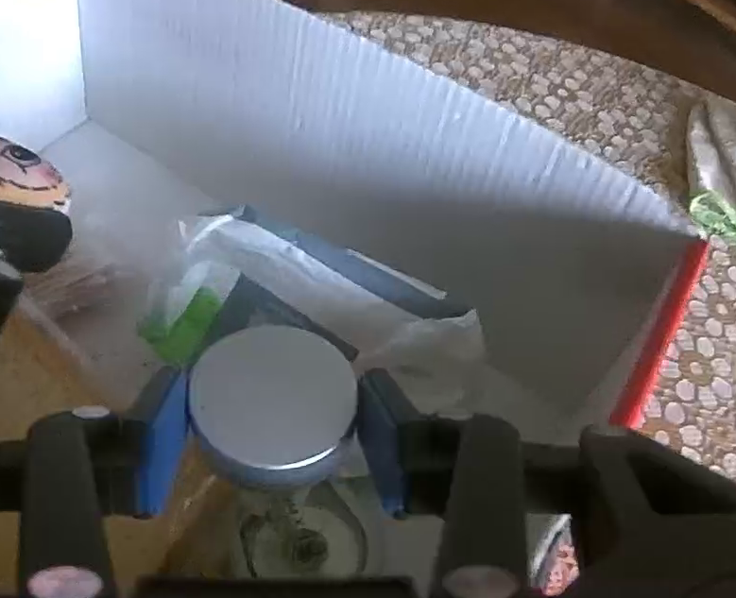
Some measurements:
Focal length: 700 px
What is the distance between the camera and the silver lid? 5.7 in
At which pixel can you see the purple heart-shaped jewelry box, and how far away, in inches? Not found
